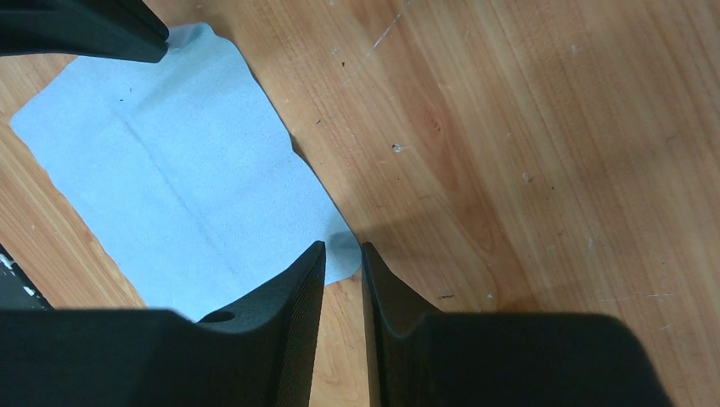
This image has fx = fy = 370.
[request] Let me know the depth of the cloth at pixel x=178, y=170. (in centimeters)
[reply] 16.3 centimeters.
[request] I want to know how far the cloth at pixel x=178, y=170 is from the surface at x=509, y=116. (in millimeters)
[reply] 138 millimeters.
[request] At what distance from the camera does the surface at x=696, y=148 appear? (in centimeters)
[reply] 10.7 centimeters.
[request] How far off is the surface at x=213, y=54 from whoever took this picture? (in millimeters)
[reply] 138 millimeters.
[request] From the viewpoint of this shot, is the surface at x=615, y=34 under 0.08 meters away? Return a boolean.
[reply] False
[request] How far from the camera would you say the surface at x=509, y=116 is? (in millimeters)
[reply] 118 millimeters.
